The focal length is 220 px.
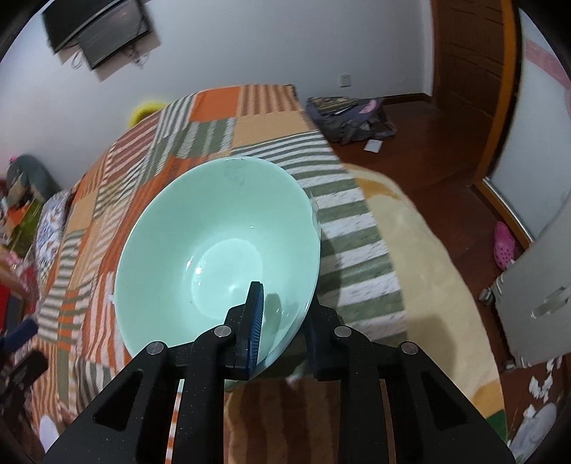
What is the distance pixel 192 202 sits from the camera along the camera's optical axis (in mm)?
161

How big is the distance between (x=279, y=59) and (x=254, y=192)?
4.229 ft

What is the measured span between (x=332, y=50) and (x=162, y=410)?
5.137ft

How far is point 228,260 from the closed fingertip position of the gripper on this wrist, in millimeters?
56

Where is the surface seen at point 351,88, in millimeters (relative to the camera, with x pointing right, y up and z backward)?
(501, 1030, -1216)

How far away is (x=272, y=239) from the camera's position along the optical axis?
148 millimetres

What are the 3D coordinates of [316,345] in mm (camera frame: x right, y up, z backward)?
(14, -40, -74)

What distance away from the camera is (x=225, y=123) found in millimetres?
358

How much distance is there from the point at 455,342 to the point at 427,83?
6.912 ft

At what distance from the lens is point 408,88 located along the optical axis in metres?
1.272

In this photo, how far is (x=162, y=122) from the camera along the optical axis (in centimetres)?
42.7

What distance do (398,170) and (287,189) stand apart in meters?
1.062

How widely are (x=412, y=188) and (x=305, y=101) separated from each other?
2.861 feet

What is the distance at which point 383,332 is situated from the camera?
104mm

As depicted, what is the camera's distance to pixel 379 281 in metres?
0.120

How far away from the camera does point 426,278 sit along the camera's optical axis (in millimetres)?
126

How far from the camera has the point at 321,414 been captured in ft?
0.280

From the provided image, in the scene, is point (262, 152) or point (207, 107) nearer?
point (262, 152)

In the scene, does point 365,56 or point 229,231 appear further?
point 365,56

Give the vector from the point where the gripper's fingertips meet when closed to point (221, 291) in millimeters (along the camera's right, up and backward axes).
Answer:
(-43, -3, -25)

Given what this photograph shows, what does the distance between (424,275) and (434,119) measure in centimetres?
172.2

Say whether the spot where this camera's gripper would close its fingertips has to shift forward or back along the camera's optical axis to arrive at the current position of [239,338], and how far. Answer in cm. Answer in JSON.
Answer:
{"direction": "back", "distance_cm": 5.2}

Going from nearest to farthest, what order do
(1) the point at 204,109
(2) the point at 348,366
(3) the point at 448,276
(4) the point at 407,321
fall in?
(2) the point at 348,366
(4) the point at 407,321
(3) the point at 448,276
(1) the point at 204,109

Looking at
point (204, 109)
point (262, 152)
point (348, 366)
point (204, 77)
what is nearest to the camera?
point (348, 366)

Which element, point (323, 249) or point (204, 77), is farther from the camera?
point (204, 77)

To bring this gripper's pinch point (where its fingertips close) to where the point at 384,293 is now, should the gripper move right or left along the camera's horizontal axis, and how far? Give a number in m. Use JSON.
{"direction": "right", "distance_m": 0.060}

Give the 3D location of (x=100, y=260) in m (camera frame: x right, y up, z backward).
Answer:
(-0.280, -0.036, -0.259)
